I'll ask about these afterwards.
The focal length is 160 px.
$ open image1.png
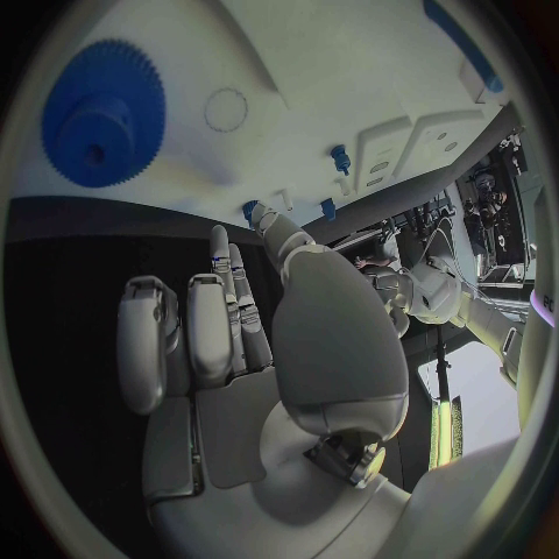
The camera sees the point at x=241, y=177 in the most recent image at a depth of 11.8 cm.
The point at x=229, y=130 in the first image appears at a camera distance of 7.4 cm.
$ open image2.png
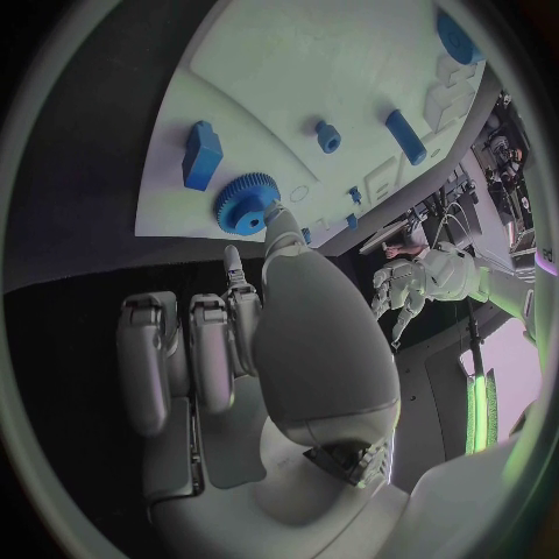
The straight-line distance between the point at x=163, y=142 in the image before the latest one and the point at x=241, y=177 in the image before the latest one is 6.7 cm.
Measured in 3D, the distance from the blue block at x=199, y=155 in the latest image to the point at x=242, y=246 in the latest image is 17.3 cm.
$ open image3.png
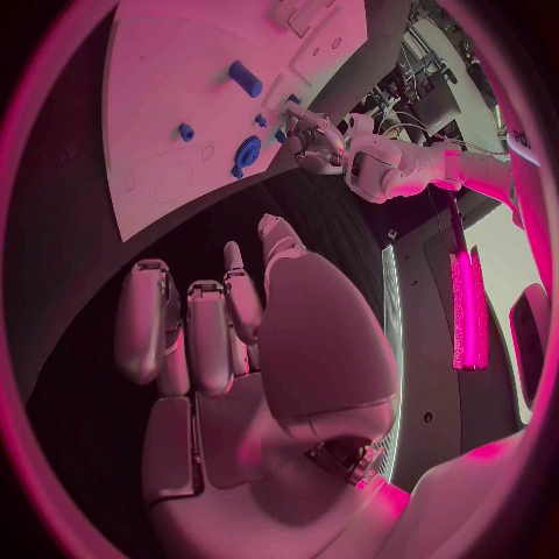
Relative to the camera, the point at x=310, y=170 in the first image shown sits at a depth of 13.9 cm.
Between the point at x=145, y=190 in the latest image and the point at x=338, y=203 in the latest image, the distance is 194.2 cm.
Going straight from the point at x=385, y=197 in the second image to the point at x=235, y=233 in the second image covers 32.2 cm.
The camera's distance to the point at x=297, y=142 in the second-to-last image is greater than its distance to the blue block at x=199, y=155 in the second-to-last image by 3.2 cm.
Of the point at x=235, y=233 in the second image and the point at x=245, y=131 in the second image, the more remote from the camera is the point at x=235, y=233 in the second image.
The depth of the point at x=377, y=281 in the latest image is 192.0 cm.
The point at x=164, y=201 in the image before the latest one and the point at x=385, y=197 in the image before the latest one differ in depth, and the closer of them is the point at x=164, y=201 in the image before the latest one.
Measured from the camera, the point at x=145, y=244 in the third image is 22.8 cm away.
